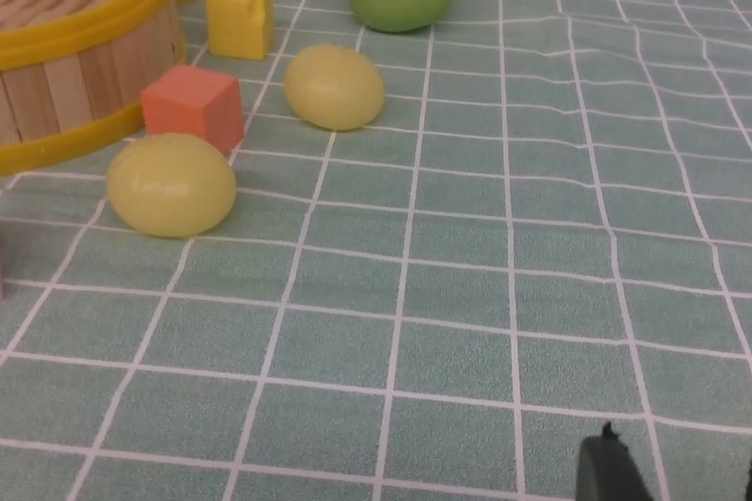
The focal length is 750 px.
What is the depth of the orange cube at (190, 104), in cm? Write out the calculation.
Real size ~ 5.3 cm
Edges: (143, 92), (244, 119)
Apparent size = sqrt((244 - 143)**2 + (119 - 92)**2) = 105 px
Distance from the camera = focal length * real size / apparent size = 750 * 5.3 / 105 = 37.9 cm
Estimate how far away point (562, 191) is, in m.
0.373
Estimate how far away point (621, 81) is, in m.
0.476
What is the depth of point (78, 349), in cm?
29.1
